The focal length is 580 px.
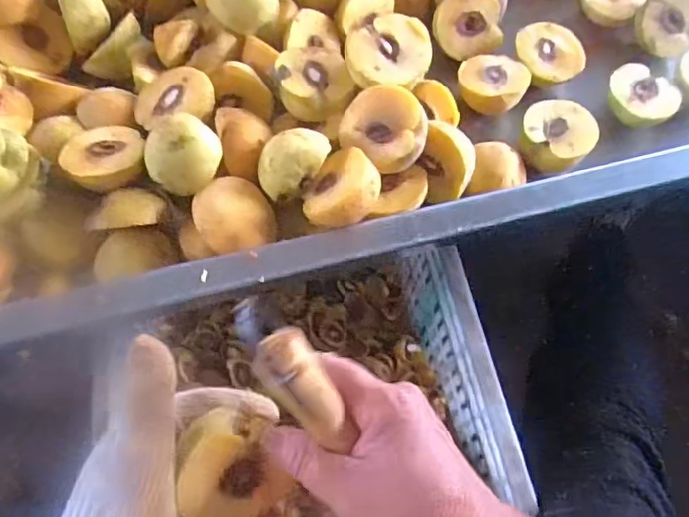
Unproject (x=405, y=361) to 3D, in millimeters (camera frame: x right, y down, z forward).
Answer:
(70, 118, 666)

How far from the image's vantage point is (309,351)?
10.08 inches

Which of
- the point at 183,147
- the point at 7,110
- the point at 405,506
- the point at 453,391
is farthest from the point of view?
the point at 453,391

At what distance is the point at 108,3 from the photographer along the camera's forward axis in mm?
494

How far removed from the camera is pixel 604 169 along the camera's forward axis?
1.394 feet

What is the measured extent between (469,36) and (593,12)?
13.3cm

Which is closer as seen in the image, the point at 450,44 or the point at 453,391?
the point at 450,44

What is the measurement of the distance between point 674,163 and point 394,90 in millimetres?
213

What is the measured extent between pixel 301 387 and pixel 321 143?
195 mm

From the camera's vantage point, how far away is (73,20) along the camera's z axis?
455 mm

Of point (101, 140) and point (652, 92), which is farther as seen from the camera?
point (652, 92)

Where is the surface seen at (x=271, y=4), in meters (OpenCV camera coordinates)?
(-0.058, -0.202, 0.463)

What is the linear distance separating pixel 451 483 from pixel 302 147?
0.227 metres

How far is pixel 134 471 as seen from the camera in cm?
25.6

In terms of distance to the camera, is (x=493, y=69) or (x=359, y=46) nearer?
(x=359, y=46)

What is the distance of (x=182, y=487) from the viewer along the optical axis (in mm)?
267

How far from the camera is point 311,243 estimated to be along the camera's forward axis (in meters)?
0.388

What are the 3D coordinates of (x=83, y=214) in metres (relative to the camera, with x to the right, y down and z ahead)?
(-0.180, -0.031, 0.401)

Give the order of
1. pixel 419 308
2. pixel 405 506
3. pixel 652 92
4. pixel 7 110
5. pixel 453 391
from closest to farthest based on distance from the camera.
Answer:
pixel 405 506 → pixel 7 110 → pixel 652 92 → pixel 453 391 → pixel 419 308

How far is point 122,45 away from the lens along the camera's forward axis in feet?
1.490

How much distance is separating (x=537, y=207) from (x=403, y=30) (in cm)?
16.6

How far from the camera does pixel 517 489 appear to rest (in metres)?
0.489

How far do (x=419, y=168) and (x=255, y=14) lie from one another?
0.585 ft
